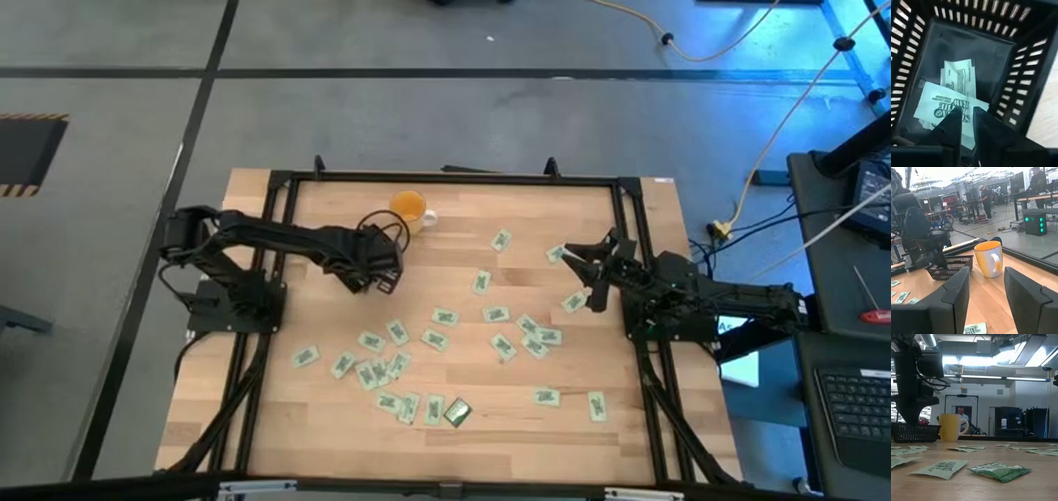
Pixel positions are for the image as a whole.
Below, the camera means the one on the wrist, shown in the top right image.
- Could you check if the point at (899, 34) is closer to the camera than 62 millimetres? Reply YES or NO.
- NO
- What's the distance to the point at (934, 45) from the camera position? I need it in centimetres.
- Approximately 15.1 centimetres.
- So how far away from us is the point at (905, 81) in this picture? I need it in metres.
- The depth is 0.144 metres.
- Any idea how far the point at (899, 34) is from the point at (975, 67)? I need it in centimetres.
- I'd say 7.7 centimetres.
